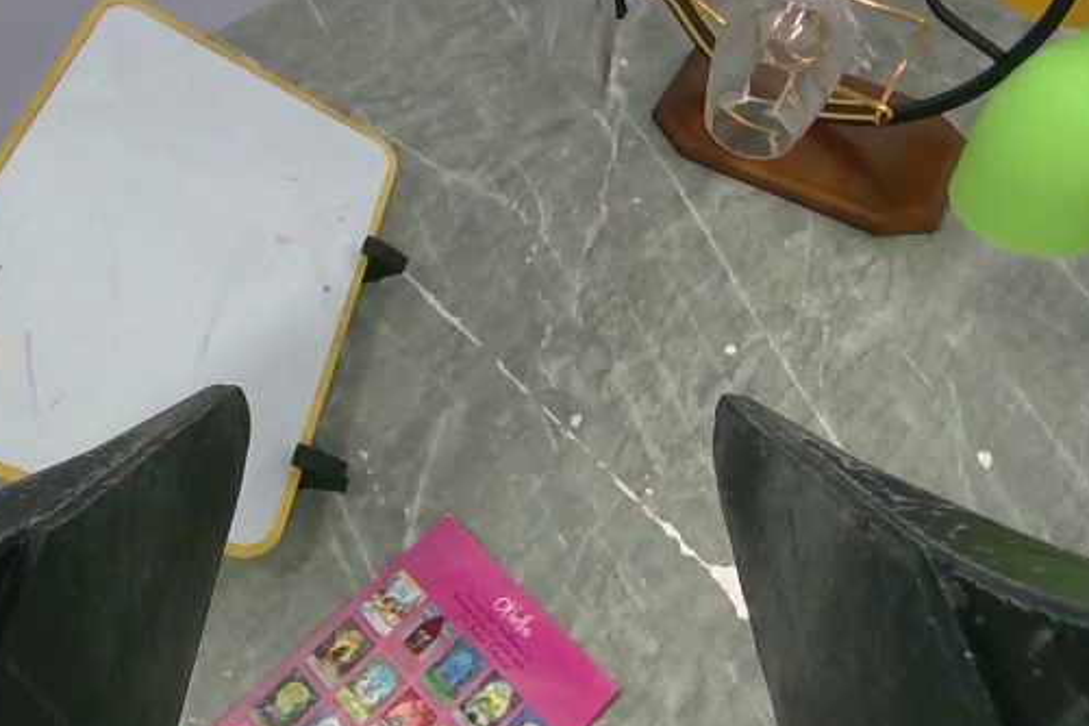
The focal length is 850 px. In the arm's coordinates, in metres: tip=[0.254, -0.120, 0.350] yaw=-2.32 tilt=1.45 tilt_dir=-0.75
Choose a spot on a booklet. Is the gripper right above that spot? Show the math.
Booklet: at (442, 692)
Going straight down, the gripper lands at: (506, 702)
Offset right in the image: about -0.033 m
Offset up in the image: about 0.005 m
Image right, in the arm's axes = (cos(yaw), sin(yaw)) = (cos(-2.32), sin(-2.32)) = (-0.681, -0.732)
Image up, in the arm's axes = (-sin(yaw), cos(yaw)) = (0.732, -0.681)
Move = offset right * image right + offset up * image up = -0.033 * (-0.681, -0.732) + 0.005 * (0.732, -0.681) = (0.026, 0.021) m
Target = tip + move = (0.254, -0.120) + (0.026, 0.021) = (0.280, -0.099) m
Distance to move = sqrt(0.026^2 + 0.021^2) = 0.033 m
Lined up (within 0.02 m)? 0.033 >= 0.02, so no
